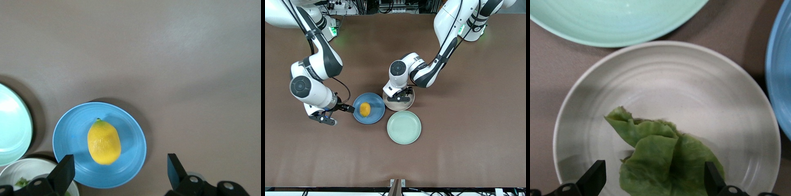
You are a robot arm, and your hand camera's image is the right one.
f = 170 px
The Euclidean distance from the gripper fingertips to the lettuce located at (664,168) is 0.017 metres.
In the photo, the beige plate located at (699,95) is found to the right of the gripper.
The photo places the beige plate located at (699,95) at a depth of 0.155 metres.
